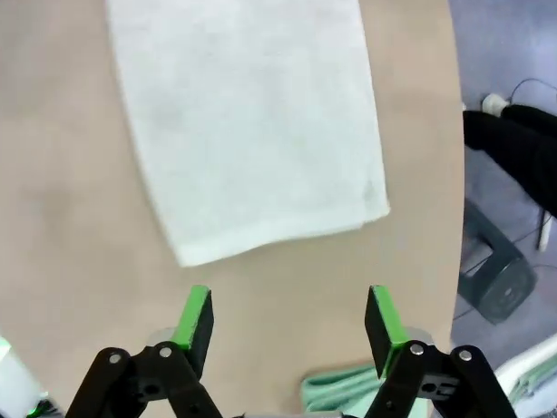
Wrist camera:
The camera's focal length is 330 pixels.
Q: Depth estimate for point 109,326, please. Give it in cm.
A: 30.9
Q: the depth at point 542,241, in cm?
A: 140.2
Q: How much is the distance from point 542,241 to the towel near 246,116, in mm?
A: 1904
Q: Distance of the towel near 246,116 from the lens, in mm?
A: 240
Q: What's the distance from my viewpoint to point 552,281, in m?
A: 1.557
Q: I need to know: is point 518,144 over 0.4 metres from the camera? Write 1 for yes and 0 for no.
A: 1
